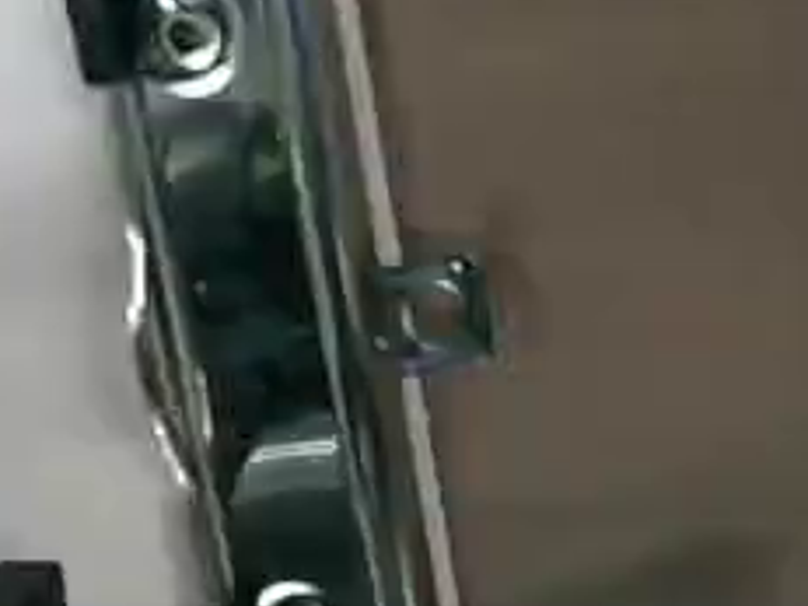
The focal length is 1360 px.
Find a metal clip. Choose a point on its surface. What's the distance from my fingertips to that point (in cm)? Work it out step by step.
Where the fingertips would meet: at (476, 586), depth ≈ 15.6 cm
Metal clip: at (281, 345), depth ≈ 14.8 cm
Forward = object depth − fingertip depth = 14.8 − 15.6 = -0.8 cm
Right of the fingertips ≈ -2.1 cm
Down from the fingertips ≈ -2.9 cm
Total distance = √(forward² + right² + down²) = √((-0.8)² + (-2.1)² + (-2.9)²) = 3.7 cm
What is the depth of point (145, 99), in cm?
14.2
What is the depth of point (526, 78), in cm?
15.2
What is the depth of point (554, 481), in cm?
16.2
